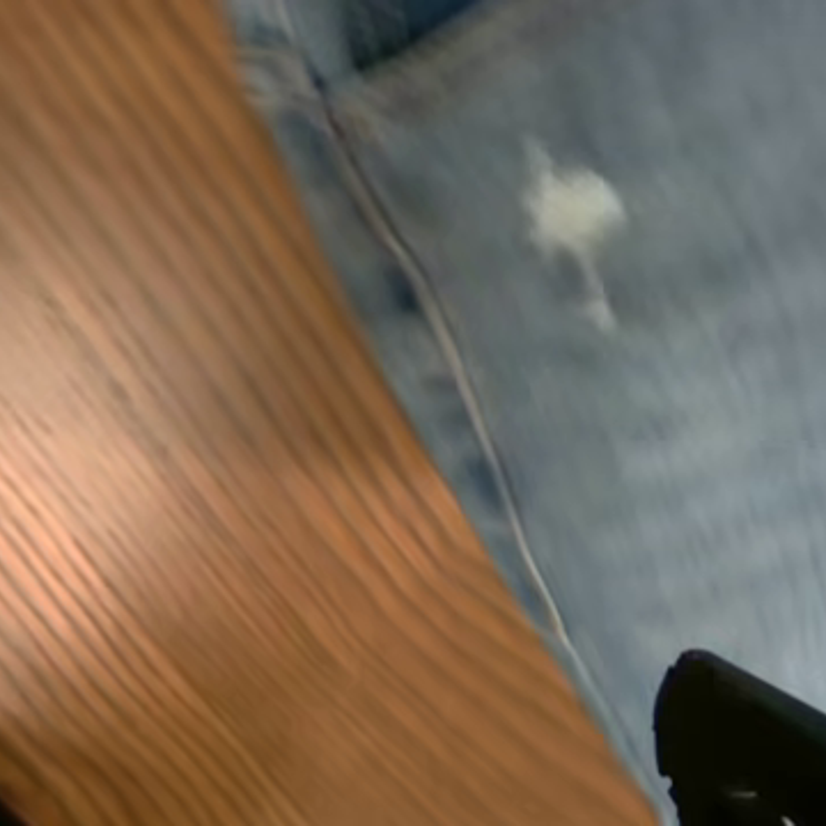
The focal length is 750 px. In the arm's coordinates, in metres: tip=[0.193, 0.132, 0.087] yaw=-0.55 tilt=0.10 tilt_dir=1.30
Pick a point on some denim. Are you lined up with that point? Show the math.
Denim: at (673, 207)
Going straight down, the gripper lands at: (318, 409)
Gap right in the image ≈ 0.079 m
Gap up in the image ≈ 0.051 m
Image right, in the arm's axes = (cos(yaw), sin(yaw)) = (cos(-0.55), sin(-0.55)) = (0.853, -0.523)
Image up, in the arm's axes = (-sin(yaw), cos(yaw)) = (0.523, 0.853)
Move = gap right × image right + gap up × image up = 0.079 × (0.853, -0.523) + 0.051 × (0.523, 0.853) = (0.094, 0.002) m
Target = tip + move = (0.193, 0.132) + (0.094, 0.002) = (0.287, 0.134) m
Length of the move = √(0.094² + 0.002²) = 0.094 m
Lined up (within 0.02 m)? 0.094 ≥ 0.02, so no
